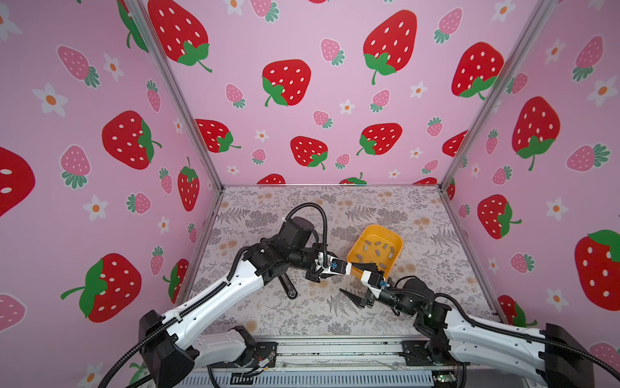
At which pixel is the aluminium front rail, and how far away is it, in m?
(379, 361), 0.747 m
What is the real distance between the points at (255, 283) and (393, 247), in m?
0.683
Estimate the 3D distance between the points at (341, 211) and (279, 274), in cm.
65.0
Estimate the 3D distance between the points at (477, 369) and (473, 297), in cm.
23.4
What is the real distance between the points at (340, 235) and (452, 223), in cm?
54.1
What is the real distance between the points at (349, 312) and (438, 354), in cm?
29.7
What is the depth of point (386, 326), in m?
0.810
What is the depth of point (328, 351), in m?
0.771
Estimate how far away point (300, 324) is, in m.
0.818
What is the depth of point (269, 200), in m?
1.181
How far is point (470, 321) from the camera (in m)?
0.544
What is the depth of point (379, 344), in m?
0.785
